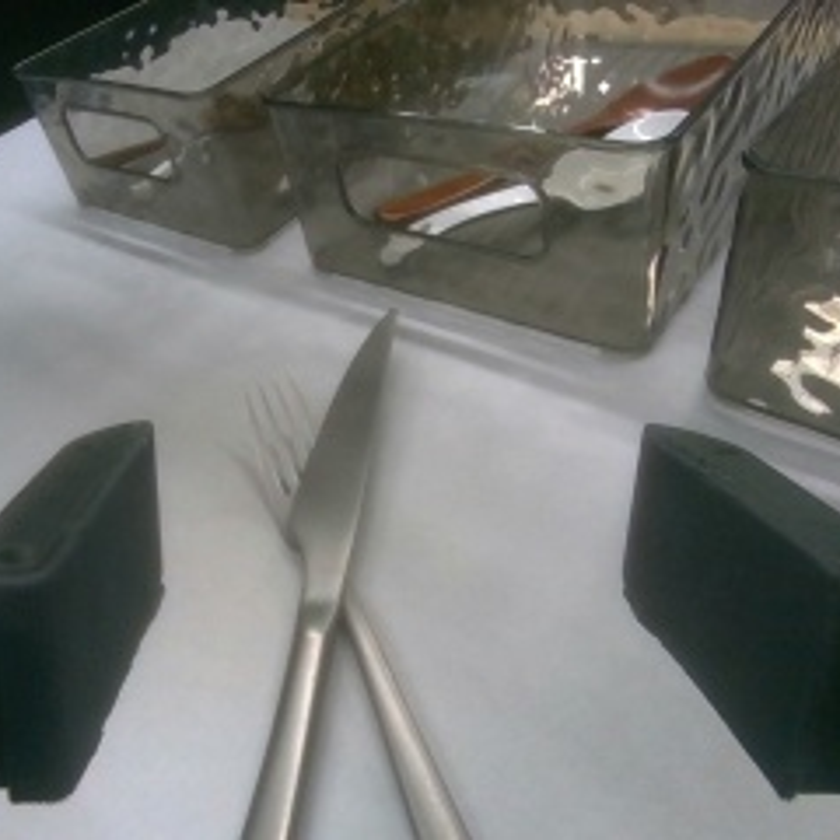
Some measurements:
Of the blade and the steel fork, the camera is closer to the blade.
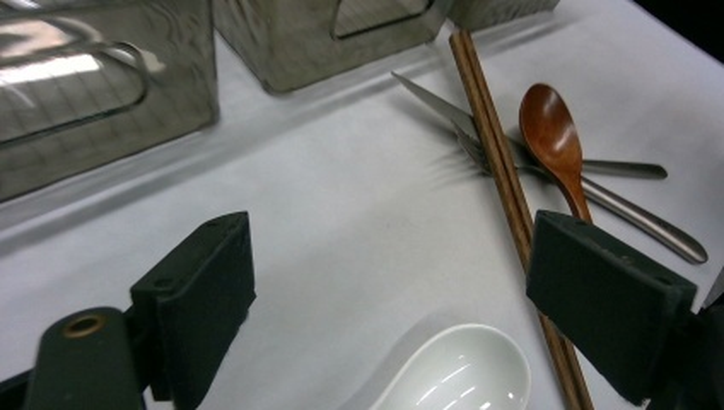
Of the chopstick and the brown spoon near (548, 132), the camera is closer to the chopstick.
